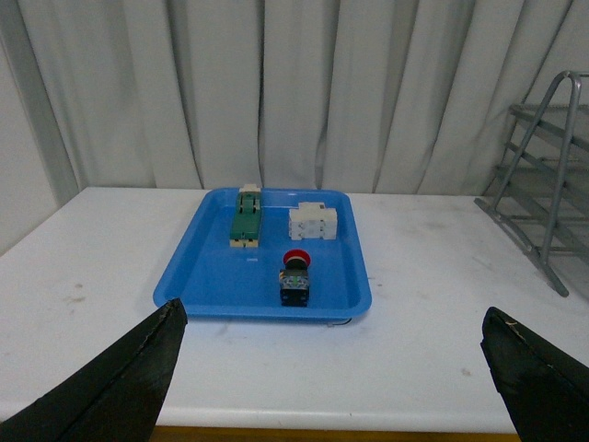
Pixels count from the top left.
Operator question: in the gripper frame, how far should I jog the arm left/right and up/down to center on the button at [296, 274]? To line the gripper up with the button at [296, 274] in its own frame, it should move 1 cm left and 22 cm down.
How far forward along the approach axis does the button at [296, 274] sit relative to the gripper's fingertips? In the pointing direction, the distance still to close between the jaws and the button at [296, 274] is 30 cm.
